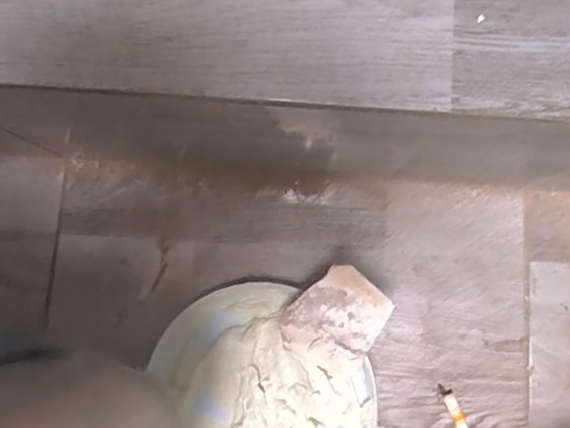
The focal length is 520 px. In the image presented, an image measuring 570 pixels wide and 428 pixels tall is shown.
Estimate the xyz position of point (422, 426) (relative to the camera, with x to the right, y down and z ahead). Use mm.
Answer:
(113, 173, 433)

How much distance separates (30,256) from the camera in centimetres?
45.6

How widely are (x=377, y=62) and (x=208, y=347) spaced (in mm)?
278

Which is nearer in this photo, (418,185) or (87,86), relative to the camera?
(87,86)

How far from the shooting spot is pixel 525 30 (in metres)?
0.26

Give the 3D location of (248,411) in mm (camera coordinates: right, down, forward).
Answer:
(-28, 153, 419)

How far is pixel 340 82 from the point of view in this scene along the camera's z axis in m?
0.26

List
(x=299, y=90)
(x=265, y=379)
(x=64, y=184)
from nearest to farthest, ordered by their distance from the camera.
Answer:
(x=299, y=90) < (x=265, y=379) < (x=64, y=184)

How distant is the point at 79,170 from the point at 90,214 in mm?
41

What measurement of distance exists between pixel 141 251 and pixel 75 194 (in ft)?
0.25

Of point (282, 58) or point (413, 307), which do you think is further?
point (413, 307)

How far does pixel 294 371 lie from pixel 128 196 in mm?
203

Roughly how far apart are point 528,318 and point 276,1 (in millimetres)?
338

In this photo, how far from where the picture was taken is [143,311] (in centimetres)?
44.8

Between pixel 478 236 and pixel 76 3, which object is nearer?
pixel 76 3

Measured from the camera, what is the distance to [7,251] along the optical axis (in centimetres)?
45.6

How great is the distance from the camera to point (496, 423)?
43.1 cm

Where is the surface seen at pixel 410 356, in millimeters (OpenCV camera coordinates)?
(105, 118, 438)

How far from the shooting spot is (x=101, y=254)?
458 millimetres

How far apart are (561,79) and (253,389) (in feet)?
1.02

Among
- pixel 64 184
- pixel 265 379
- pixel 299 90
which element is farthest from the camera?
pixel 64 184

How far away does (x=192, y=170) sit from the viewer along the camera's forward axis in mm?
454

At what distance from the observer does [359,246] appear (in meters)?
0.45
